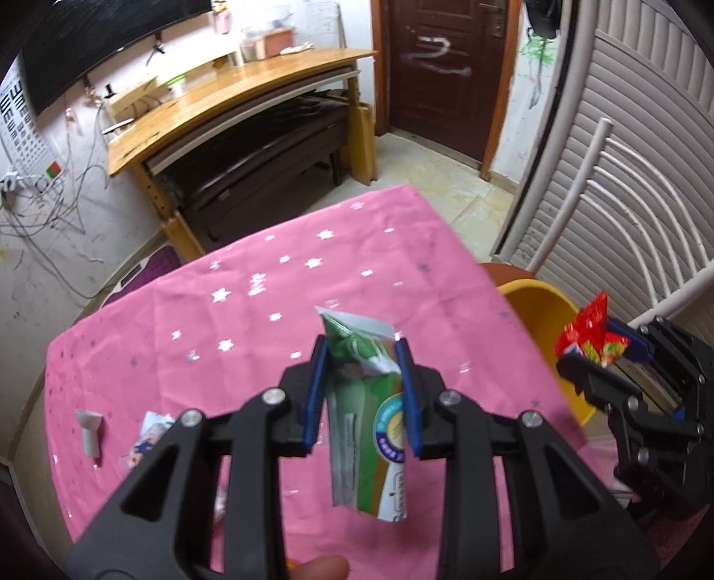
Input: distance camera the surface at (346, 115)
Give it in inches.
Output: 45.1 inches
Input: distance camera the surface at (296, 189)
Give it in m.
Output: 1.480 metres
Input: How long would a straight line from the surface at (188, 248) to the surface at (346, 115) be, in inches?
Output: 36.2 inches
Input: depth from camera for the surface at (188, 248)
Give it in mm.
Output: 873 millimetres
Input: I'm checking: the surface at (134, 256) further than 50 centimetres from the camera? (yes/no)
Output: yes
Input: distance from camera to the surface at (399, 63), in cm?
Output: 134.1 centimetres
